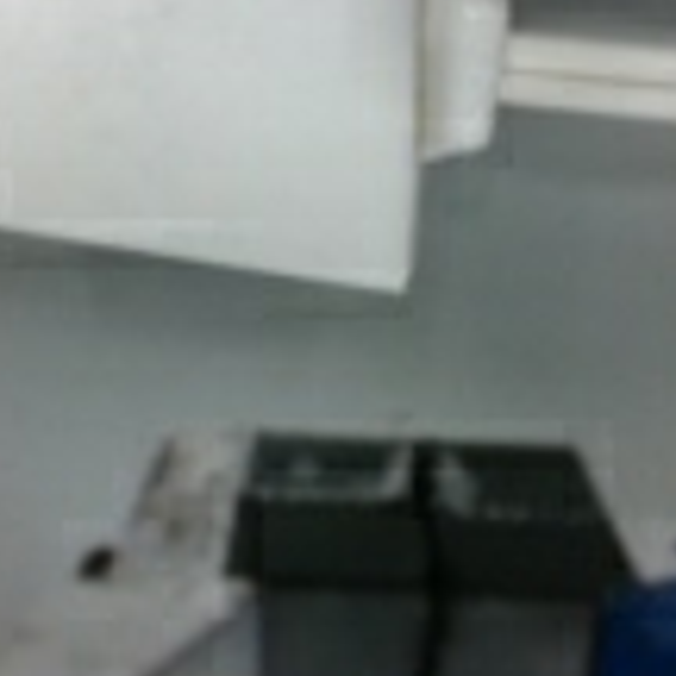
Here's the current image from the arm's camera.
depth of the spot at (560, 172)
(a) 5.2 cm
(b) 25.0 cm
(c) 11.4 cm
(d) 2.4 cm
(c) 11.4 cm
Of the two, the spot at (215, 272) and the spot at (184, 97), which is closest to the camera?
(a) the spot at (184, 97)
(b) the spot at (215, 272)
(a) the spot at (184, 97)
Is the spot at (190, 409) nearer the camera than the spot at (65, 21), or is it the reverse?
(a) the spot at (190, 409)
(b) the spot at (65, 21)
(b) the spot at (65, 21)
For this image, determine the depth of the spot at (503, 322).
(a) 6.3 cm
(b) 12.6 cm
(b) 12.6 cm
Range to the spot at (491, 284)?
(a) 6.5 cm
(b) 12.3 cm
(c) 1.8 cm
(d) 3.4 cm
(b) 12.3 cm
